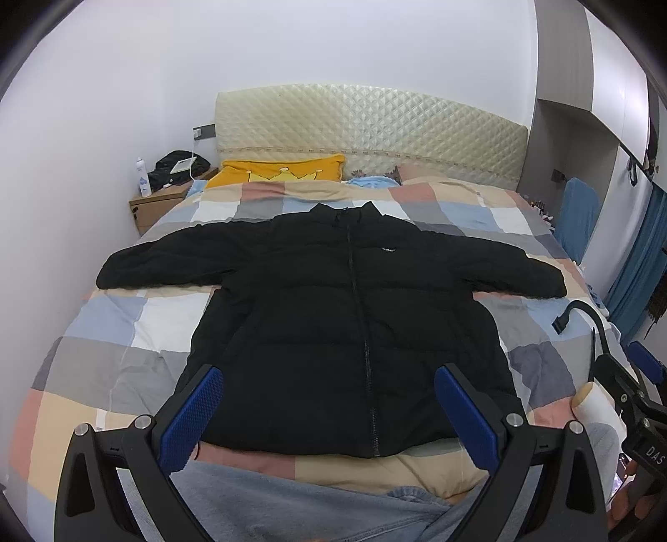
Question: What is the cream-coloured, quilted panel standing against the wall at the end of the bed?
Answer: Headboard

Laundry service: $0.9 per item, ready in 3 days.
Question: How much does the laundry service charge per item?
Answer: $0.9

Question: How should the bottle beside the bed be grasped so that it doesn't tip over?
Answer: Gently around its body, kept upright

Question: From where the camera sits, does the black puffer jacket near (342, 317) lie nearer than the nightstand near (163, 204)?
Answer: yes

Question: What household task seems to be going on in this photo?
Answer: Folding a garment

